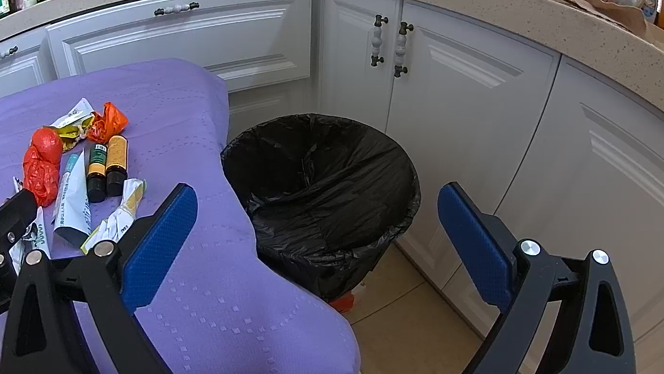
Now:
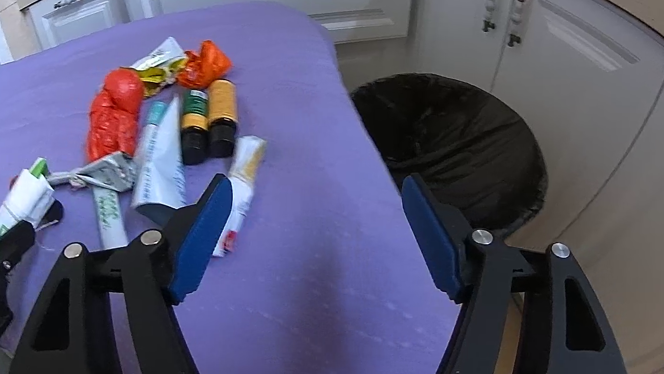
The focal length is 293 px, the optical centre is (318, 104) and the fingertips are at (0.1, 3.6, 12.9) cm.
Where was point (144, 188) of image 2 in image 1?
[60, 220]
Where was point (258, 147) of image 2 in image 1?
[138, 187]
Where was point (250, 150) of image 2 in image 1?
[132, 189]
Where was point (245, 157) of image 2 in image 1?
[128, 194]
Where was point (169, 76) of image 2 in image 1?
[82, 132]
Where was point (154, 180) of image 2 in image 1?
[67, 214]
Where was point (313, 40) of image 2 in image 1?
[198, 94]
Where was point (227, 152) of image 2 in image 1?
[119, 192]
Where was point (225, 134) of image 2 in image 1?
[116, 178]
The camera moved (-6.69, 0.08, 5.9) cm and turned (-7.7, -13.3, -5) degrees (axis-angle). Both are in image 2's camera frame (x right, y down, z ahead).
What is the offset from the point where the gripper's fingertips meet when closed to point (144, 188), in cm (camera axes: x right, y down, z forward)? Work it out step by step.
In image 1: (60, 220)
Lens distortion: too large to triangulate
Estimated depth ≈ 14.0 cm
Right of the camera ≈ -9.9 cm
Down from the camera ≈ 4.8 cm
Offset = (right, down, depth) − fingertips = (-9.9, 4.8, 14.0) − (0.1, 3.6, 12.9) = (-10.0, 1.2, 1.1) cm
Would closing now pinch that exact spot? no
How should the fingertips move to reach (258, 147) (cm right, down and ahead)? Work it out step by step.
In image 1: (138, 187)
Lens distortion: too large to triangulate
Estimated depth ≈ 19.2 cm
Right of the camera = (x − centre x) × depth / focal length = (258 − 318) × 19.2 / 293 = -3.9 cm
Down from the camera = (y − centre y) × depth / focal length = (147 − 104) × 19.2 / 293 = 2.8 cm
Offset = (right, down, depth) − fingertips = (-3.9, 2.8, 19.2) − (0.1, 3.6, 12.9) = (-4.0, -0.8, 6.3) cm
Would closing now pinch that exact spot? no
